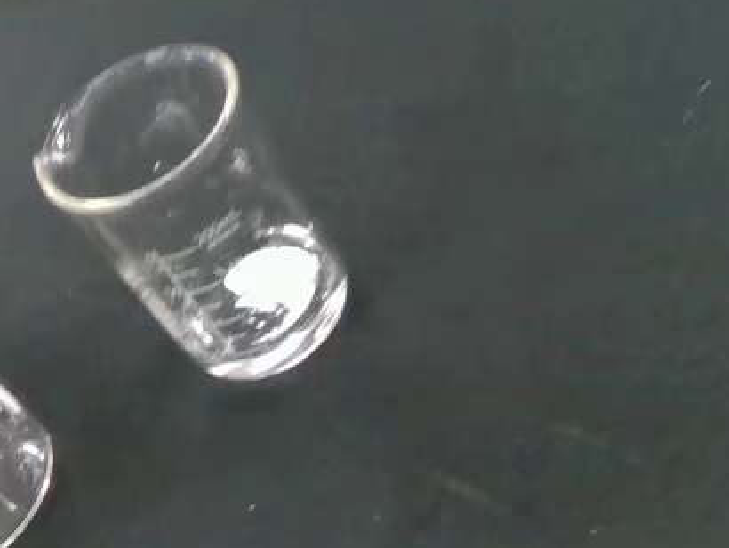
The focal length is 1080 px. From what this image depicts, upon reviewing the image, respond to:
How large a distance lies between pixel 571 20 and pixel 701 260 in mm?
131

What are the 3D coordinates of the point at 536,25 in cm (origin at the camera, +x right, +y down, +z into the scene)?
(6.6, -9.7, 43.0)

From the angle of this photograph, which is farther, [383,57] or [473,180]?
[383,57]

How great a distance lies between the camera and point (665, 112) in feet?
1.243

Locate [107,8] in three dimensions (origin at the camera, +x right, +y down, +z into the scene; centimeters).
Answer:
(-13.3, -13.8, 55.6)

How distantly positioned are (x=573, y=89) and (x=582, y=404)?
13.4 cm

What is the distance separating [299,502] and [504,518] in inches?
2.52

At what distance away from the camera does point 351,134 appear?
429 mm

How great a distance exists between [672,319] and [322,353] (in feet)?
0.365

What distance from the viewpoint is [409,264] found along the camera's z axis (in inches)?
14.80

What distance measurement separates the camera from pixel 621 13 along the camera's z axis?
1.371 ft

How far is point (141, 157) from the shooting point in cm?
35.8

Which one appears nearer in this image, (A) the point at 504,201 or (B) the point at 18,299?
(A) the point at 504,201

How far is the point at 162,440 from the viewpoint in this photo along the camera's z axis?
1.200 feet

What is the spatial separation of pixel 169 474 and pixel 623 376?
148 millimetres

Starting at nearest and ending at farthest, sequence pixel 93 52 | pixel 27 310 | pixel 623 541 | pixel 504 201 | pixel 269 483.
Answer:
1. pixel 623 541
2. pixel 269 483
3. pixel 504 201
4. pixel 27 310
5. pixel 93 52

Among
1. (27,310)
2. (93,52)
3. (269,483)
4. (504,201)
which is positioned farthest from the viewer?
(93,52)

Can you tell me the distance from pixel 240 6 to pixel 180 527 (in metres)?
0.270

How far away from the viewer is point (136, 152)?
0.356 meters

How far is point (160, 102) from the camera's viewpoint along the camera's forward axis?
351mm

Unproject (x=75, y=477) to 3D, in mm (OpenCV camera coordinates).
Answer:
(-99, 70, 369)

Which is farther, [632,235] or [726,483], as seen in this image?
[632,235]

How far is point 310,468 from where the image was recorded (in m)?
0.337
